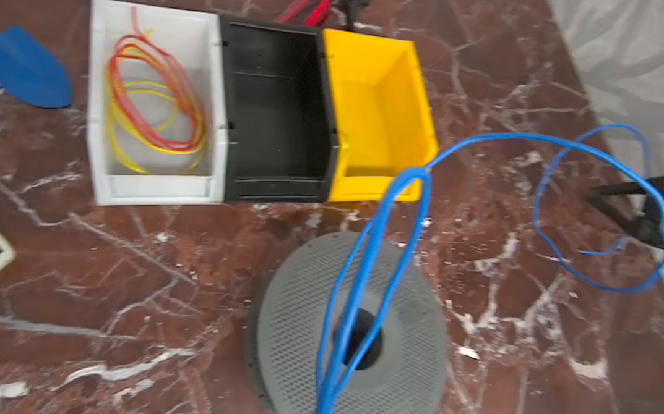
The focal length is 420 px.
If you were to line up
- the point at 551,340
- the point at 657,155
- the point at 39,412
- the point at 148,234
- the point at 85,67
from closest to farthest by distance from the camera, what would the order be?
1. the point at 39,412
2. the point at 148,234
3. the point at 85,67
4. the point at 551,340
5. the point at 657,155

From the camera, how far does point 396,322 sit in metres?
0.42

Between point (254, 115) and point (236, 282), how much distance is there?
0.19m

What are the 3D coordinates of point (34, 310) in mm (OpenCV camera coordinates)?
(-276, 90, 355)

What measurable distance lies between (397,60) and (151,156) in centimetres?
32.4

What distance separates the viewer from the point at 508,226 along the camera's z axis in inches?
24.10

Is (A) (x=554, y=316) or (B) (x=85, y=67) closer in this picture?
(B) (x=85, y=67)

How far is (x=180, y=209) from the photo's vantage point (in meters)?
0.44

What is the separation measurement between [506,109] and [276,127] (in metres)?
0.38

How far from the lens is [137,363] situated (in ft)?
1.23

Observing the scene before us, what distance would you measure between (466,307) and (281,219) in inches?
10.17

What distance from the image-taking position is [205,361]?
1.312ft

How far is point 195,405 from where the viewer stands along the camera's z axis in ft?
1.26

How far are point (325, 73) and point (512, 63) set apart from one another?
402 millimetres

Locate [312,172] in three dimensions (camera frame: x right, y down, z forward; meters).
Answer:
(-0.026, -0.037, 0.495)

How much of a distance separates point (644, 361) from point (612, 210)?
0.27 meters

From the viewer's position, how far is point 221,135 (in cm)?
39.7

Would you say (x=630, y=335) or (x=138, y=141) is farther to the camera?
(x=630, y=335)

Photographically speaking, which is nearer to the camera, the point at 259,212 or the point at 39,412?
the point at 39,412

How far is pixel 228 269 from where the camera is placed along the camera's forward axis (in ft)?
1.44

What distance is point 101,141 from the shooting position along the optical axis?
1.173 ft

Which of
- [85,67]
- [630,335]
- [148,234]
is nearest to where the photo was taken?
[148,234]

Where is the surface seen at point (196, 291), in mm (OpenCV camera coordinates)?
(-142, 83, 417)
